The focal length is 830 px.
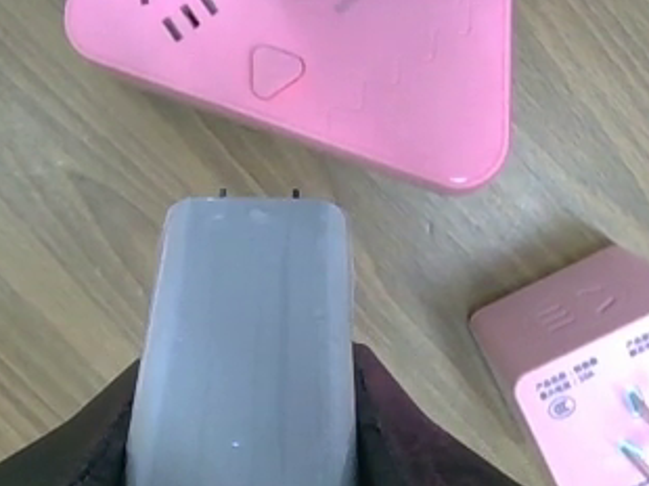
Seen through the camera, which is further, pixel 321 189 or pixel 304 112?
pixel 321 189

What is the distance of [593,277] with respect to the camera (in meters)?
0.267

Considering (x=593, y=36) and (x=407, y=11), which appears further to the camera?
(x=593, y=36)

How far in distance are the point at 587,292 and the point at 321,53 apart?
11.0 cm

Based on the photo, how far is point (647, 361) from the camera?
23.0 centimetres

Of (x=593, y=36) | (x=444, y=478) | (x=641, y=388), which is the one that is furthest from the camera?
(x=593, y=36)

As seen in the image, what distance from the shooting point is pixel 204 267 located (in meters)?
0.120

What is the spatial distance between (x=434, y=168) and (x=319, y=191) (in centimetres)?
5.5

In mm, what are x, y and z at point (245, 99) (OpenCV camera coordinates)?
(-23, -41, 240)

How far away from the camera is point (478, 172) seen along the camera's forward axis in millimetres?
236

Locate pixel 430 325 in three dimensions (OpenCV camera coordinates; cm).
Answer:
(3.6, 2.9, 29.0)

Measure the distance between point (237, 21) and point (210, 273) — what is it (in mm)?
135

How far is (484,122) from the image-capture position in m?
0.233

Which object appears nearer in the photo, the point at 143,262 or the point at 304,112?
the point at 304,112

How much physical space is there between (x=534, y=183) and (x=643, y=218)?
0.039 metres

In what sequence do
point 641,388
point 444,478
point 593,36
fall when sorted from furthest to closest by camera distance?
point 593,36 > point 641,388 > point 444,478

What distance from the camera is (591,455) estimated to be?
0.235 metres

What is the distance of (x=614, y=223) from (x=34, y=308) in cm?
20.2

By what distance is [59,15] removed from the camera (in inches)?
10.56

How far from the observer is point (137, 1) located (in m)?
0.236

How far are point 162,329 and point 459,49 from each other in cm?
14.6

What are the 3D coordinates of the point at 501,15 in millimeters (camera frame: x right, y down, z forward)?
(48, -62, 228)

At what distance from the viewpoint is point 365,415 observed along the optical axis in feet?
0.362
